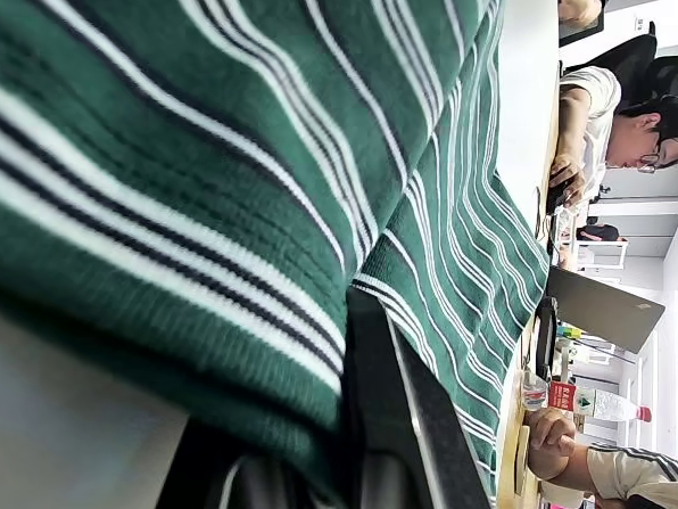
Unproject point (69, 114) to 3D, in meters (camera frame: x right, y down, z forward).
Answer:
(-0.041, -0.022, 0.053)

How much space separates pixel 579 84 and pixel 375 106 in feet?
4.003

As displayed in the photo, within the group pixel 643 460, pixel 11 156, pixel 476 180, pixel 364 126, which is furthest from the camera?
pixel 643 460

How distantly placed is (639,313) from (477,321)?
905mm

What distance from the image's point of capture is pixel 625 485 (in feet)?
2.497

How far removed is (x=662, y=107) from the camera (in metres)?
1.087

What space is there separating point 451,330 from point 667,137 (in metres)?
1.361

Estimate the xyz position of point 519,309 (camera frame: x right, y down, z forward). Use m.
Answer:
(0.116, 0.035, 0.225)

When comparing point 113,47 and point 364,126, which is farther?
point 364,126

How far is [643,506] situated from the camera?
708 mm

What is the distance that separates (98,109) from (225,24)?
0.094 feet

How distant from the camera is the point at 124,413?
6.1 centimetres

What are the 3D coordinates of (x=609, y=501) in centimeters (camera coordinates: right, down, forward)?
(62.5, 57.0, 77.5)

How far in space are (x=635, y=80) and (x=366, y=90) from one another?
153.4cm

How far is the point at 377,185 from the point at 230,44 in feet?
0.137

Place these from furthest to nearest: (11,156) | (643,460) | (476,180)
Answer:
(643,460), (476,180), (11,156)

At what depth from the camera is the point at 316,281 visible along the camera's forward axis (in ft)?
0.209

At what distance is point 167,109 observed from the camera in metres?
0.061

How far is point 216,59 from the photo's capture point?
66 millimetres

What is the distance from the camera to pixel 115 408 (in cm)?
6.0

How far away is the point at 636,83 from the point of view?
3.833ft

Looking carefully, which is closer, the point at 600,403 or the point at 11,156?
the point at 11,156
